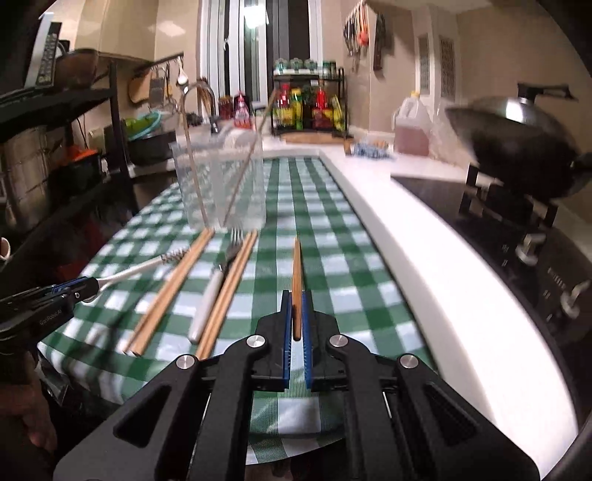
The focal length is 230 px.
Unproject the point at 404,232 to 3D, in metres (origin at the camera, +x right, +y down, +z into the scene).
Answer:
(0.127, -0.011, 0.244)

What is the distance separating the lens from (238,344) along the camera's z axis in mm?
76

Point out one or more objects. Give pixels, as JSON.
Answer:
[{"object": "black wok", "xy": [518, 144]}]

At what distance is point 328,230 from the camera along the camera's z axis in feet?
1.179

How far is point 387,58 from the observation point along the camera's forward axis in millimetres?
654

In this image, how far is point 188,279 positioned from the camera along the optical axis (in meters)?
0.263

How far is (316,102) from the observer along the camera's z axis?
1.043 meters

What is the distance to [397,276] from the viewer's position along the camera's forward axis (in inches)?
9.05

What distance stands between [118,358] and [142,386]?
0.049 m

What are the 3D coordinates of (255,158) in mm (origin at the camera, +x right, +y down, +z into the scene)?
(-60, -124, 318)

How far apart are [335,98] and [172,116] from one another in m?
0.994

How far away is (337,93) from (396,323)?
131.6 cm

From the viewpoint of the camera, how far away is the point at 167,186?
82.1 centimetres

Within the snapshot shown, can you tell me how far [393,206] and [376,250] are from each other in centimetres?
7.1

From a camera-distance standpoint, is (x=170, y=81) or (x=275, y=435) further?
(x=170, y=81)

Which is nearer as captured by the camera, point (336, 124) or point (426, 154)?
point (426, 154)

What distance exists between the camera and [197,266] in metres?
0.287

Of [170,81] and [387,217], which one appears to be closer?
[387,217]
